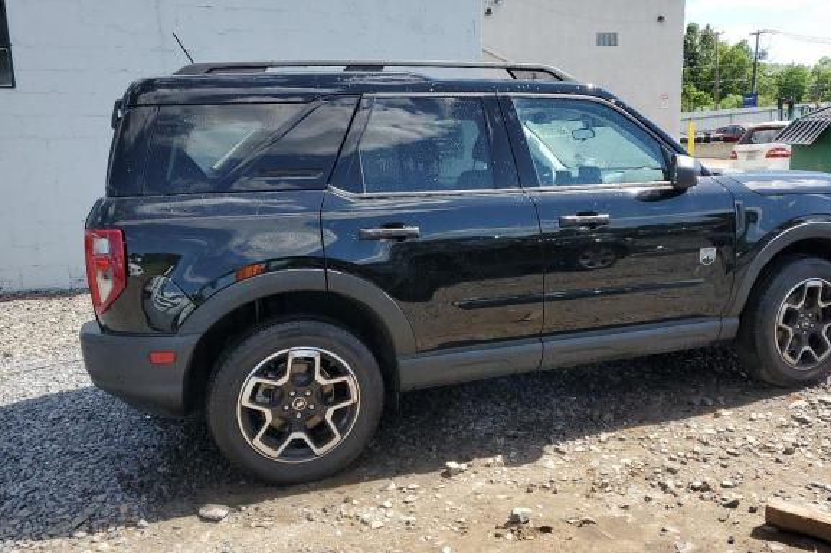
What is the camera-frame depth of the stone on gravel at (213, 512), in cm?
337.7
